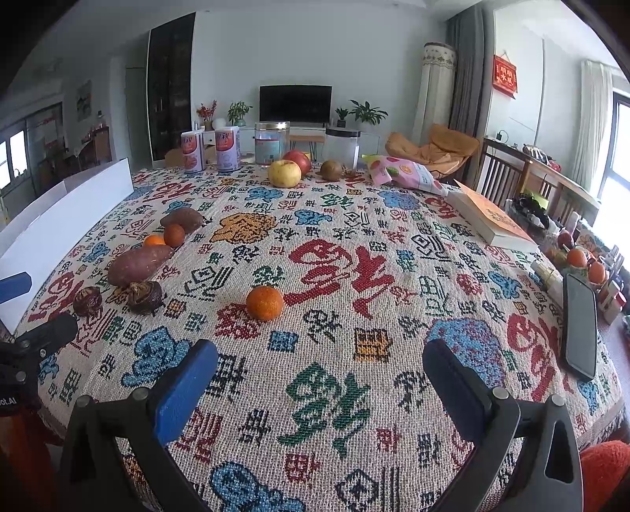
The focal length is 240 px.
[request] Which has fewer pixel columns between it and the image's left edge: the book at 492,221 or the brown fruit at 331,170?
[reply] the brown fruit
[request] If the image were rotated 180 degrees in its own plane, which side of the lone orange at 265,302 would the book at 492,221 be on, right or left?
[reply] left
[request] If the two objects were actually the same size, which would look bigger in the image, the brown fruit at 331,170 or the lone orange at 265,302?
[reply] the lone orange
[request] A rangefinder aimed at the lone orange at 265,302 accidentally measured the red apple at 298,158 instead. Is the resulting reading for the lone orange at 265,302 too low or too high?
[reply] too high
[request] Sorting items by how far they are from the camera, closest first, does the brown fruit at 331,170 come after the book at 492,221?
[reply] yes
